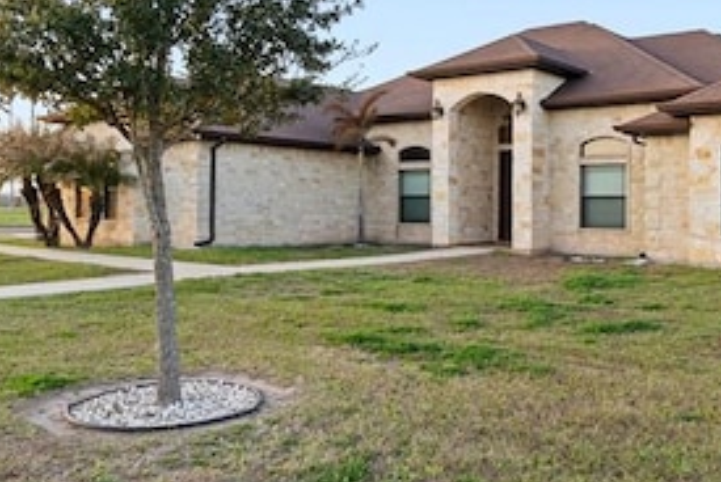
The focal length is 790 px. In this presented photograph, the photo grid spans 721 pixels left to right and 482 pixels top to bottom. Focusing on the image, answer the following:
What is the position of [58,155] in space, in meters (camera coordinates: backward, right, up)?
(-19.98, -7.11, 2.15)

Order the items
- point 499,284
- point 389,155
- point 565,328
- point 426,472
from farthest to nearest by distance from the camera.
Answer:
point 389,155 → point 499,284 → point 565,328 → point 426,472

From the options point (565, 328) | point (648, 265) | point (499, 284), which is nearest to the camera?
point (565, 328)

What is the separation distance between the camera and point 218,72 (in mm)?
5698

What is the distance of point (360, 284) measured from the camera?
43.1 ft

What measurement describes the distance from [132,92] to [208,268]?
1037cm

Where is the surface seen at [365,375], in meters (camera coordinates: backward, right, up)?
(-6.85, 0.08, -1.10)

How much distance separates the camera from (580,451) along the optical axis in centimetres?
475

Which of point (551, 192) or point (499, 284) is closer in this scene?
point (499, 284)

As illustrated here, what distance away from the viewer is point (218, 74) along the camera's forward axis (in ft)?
18.7

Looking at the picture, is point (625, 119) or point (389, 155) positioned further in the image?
point (389, 155)

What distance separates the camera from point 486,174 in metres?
20.8

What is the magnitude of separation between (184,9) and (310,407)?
2.93m

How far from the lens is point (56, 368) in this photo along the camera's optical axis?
7454 mm

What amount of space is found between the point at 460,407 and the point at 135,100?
3151 millimetres

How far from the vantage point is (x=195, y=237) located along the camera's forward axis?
19827 mm

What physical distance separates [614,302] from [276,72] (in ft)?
22.1

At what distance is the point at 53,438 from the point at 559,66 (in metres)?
15.1

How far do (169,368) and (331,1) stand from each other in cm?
299

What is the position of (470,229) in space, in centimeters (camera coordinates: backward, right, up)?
(-2049, 292, 34)

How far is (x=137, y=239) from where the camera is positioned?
70.6ft

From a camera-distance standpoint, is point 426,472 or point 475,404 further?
point 475,404

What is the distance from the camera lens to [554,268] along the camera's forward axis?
15.3m
